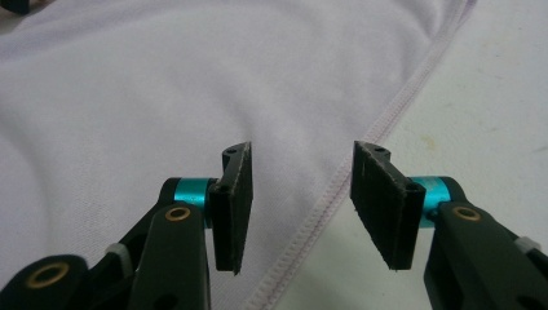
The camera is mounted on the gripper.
How far away does point column 489, row 118 sit from the point where this was shot? Answer in centimeters.
16.1
Would you say point column 186, row 173 or point column 284, row 40 is farther from the camera?
point column 284, row 40
what's the real distance point column 489, row 118 to point column 381, row 20
Answer in centimeters.
11.8
Say the depth of point column 321, row 206. Answer in centimeters.
14.0
Please determine whether point column 411, row 147 is closer to the camera than point column 164, row 125. (yes/no)
yes
I'd like the distance from the camera to point column 381, row 20. Answer in centimeters.
23.0
